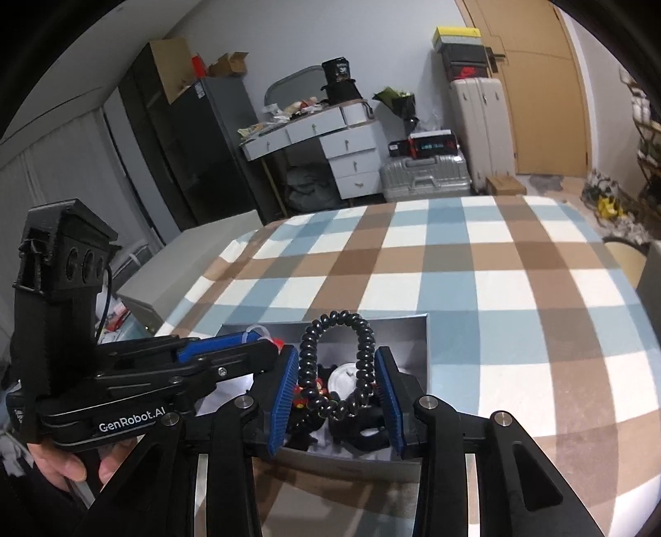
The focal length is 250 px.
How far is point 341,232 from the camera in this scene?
17.36 inches

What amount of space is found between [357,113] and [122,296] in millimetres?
1489

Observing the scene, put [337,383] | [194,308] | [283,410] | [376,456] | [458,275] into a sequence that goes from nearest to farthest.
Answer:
[283,410]
[376,456]
[337,383]
[458,275]
[194,308]

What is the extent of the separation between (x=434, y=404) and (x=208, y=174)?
2.280 meters

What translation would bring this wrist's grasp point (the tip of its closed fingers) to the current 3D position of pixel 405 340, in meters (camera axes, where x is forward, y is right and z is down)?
(0.044, 0.047, 0.002)

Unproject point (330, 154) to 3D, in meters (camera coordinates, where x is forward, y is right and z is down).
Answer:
(1.452, -0.046, -0.834)

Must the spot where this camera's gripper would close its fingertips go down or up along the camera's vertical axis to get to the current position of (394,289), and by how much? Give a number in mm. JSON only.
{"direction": "up", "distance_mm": 34}

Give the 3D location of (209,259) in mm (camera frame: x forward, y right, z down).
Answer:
(489, -270, -59)

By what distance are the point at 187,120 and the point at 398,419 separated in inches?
91.50

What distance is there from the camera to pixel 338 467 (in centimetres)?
11.4

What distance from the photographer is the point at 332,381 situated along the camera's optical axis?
187 mm

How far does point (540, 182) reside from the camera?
127.1 centimetres

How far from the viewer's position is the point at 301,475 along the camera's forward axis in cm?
14.8

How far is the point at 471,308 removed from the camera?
22.2 cm

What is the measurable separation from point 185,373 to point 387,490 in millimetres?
141

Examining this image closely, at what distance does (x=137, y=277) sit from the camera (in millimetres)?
581

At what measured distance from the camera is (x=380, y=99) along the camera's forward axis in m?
1.318

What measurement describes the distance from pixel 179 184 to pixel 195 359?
2646mm

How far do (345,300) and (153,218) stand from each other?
3210mm

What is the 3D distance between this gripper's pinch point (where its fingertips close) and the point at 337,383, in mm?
67

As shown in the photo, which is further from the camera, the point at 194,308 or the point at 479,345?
the point at 194,308

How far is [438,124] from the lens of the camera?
3.960 feet

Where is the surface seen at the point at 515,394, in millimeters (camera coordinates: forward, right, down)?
(143, 132, 80)

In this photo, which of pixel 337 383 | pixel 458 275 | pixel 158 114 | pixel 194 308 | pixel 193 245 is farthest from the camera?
pixel 158 114

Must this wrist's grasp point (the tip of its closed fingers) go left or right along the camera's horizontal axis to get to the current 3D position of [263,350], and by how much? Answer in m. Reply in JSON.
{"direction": "left", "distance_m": 0.044}

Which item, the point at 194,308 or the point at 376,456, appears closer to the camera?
the point at 376,456

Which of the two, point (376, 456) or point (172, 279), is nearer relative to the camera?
point (376, 456)
